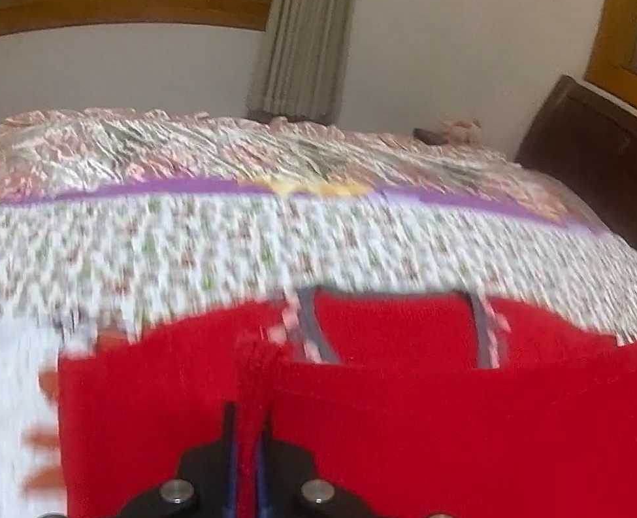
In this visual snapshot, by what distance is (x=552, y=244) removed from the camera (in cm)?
47.1

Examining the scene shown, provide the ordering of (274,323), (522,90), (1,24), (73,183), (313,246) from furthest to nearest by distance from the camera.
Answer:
(522,90), (1,24), (73,183), (313,246), (274,323)

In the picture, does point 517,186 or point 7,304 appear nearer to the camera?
point 7,304

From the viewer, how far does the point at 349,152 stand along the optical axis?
122.8 cm

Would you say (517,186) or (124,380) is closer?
(124,380)

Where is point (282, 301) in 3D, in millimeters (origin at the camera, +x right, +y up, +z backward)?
(-28, -33, -310)

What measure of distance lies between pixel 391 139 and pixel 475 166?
31.9 centimetres

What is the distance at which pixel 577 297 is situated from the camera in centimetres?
42.3

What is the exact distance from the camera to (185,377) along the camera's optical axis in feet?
0.781

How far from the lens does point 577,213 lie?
45.10 inches

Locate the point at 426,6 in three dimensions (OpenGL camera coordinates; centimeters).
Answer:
(57.6, 122.2, -161.7)

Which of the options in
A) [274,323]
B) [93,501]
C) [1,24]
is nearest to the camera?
[93,501]

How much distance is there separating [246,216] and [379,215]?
13.8cm

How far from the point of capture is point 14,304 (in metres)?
0.241

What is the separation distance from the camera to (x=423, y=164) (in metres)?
1.299

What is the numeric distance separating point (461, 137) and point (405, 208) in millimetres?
1709

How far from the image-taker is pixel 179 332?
263mm

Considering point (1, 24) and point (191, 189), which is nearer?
point (191, 189)

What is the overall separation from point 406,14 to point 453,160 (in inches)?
33.41

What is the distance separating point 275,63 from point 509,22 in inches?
49.77

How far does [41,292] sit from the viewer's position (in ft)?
0.840

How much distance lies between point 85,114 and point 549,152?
1.814m

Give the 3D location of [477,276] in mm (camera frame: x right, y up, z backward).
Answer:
(166, -13, -394)
